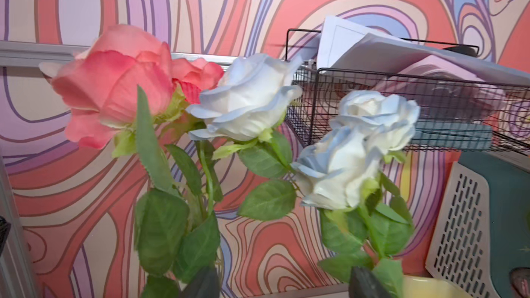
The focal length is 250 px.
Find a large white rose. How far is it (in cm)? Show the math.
Location: (239, 109)
Edges: (206, 138), (286, 62)
Span in the image = sqrt((286 - 206)**2 + (138 - 62)**2) = 110 px
Physical span ~ 7.5 cm
Distance from the camera = focal length * physical span / span in the image = 250 * 7.5 / 110 = 17.0 cm
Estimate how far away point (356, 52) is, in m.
0.293
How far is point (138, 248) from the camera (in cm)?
14.9
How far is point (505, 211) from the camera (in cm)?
46.0
